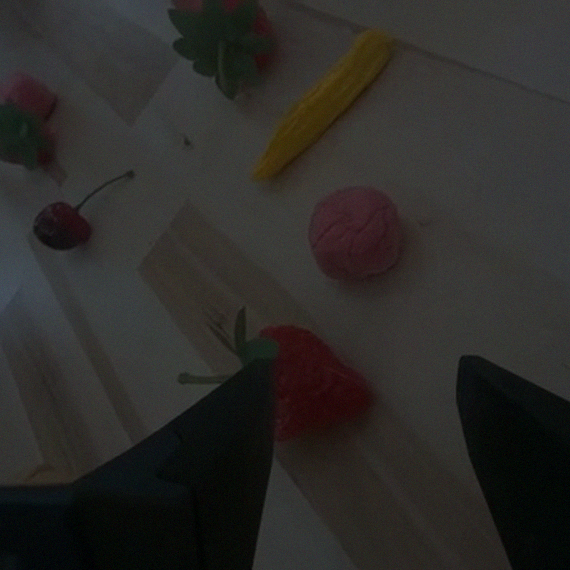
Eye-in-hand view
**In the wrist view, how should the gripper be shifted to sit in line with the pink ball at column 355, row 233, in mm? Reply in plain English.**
1 millimetre to the left and 19 millimetres up, then it's aligned.

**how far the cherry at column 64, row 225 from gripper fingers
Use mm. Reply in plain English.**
The gap is 193 millimetres.

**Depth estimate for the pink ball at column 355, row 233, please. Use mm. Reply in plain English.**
144 millimetres.

